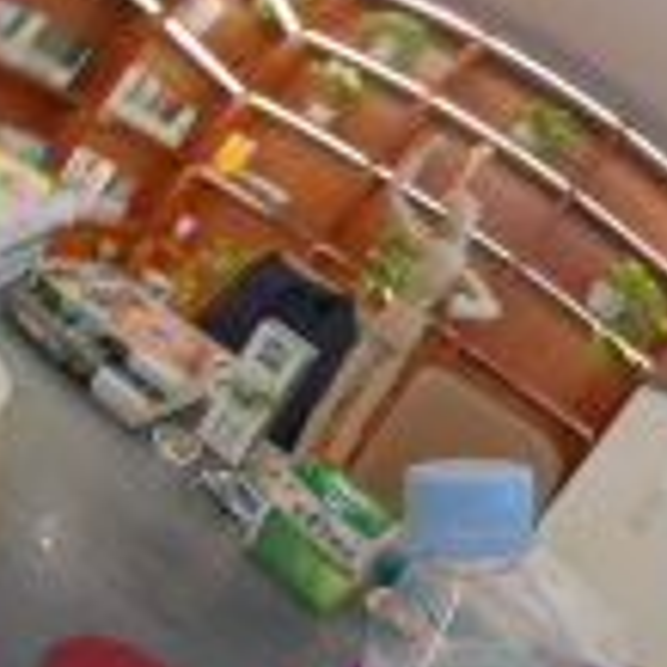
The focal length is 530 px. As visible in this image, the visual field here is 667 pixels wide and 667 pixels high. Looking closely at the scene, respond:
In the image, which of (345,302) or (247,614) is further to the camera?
(345,302)

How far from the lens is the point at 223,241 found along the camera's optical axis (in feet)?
8.702

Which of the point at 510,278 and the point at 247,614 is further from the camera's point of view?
the point at 510,278

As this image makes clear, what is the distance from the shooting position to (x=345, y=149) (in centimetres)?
249.0

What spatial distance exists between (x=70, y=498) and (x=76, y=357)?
0.174 meters

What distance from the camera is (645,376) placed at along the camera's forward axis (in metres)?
1.234

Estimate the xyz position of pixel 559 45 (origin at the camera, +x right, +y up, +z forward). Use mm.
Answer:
(979, 1479, 2183)

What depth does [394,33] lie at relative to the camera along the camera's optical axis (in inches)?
91.56

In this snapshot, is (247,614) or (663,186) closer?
(247,614)

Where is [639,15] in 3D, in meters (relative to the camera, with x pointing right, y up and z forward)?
(1.073, 1.365, 1.589)

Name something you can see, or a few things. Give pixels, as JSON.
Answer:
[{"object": "grey table", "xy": [21, 614]}]

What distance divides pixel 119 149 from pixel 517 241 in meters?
1.932

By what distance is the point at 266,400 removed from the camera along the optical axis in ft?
1.591

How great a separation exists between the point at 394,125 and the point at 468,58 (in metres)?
0.493

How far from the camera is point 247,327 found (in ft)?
3.672

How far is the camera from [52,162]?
1.754 metres

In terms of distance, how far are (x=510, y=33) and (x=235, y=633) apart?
274.2cm

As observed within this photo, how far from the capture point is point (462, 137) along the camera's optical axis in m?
2.435
